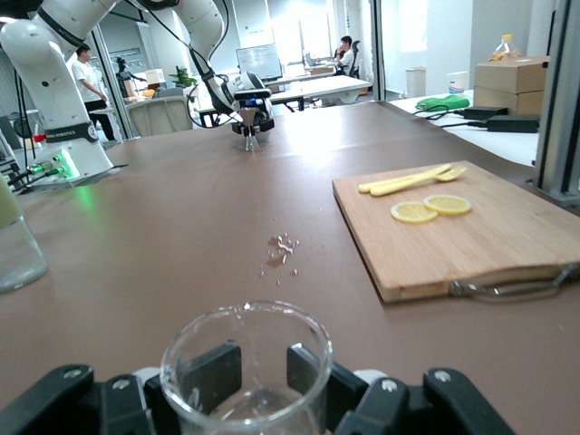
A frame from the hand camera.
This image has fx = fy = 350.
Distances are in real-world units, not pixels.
1. How far apart, point to point, are the point at (408, 204) and the point at (378, 39)? A rough figure will do. Don't use digits.
one hundred twenty-eight centimetres
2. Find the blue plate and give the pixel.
no blue plate in this image
3. Find the distance between the board at (472, 231) and the camera. A rough figure will do. Don't use digits.
thirty-nine centimetres
4. How much farther off is the point at (258, 84) than the point at (337, 334)? A rough figure will do. Don't use digits.
eighty centimetres
